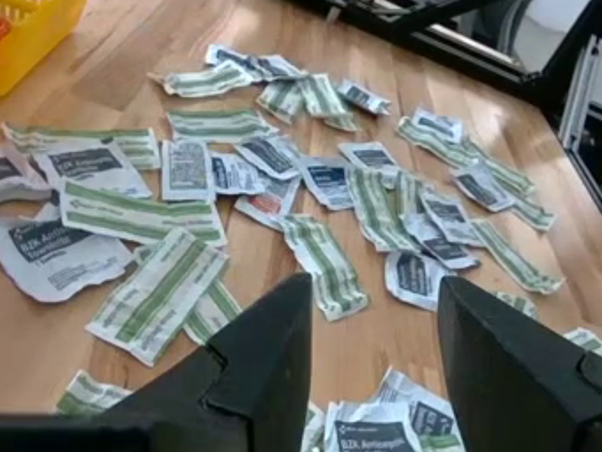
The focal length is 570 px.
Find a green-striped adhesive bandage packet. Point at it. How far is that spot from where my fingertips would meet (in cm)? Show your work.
Where the fingertips would meet: pixel (379, 311), depth: about 11.0 cm
Green-striped adhesive bandage packet: pixel (136, 322), depth: about 26.7 cm
Ahead = object depth - fingertip depth = 26.7 - 11.0 = 15.7 cm
Right of the fingertips: about -9.9 cm
Down from the fingertips: about 3.3 cm
Total distance = sqrt(ahead^2 + right^2 + down^2) = sqrt(15.7^2 + (-9.9)^2 + 3.3^2) = 18.9 cm
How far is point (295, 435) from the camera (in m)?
0.085
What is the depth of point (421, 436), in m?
0.282
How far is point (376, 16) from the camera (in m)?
0.738
